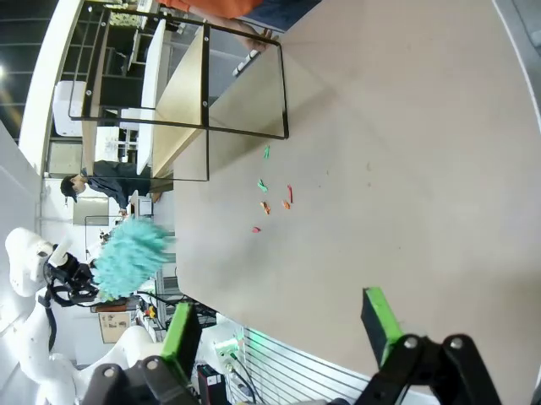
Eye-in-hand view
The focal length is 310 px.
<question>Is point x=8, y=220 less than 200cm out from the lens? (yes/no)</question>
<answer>no</answer>
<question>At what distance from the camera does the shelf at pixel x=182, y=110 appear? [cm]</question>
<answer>52.9cm</answer>
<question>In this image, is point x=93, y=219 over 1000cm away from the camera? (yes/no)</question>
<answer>no</answer>
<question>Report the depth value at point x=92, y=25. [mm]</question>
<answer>4535mm</answer>
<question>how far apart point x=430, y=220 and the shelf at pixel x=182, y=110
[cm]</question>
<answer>45.4cm</answer>
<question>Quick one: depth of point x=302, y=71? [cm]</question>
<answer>48.9cm</answer>
